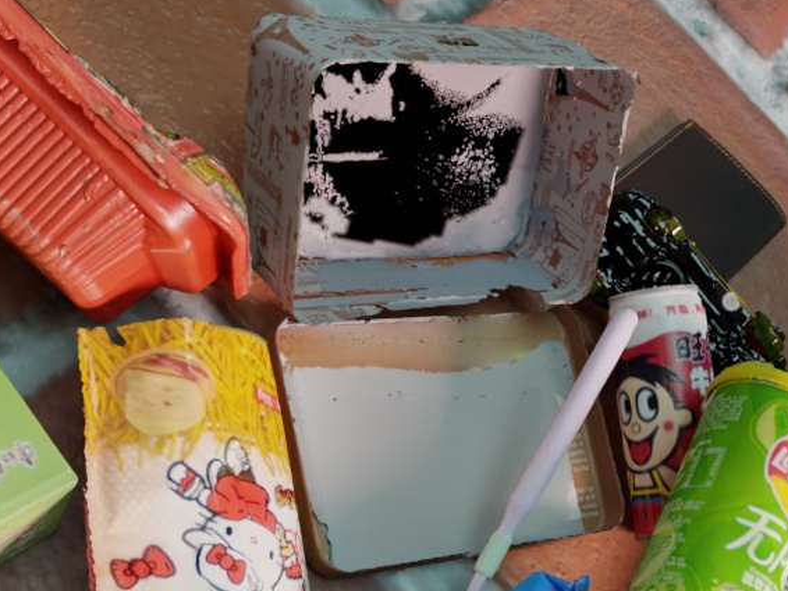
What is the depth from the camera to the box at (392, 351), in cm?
64.5
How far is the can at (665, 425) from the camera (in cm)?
68.8
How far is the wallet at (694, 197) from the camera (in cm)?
79.2
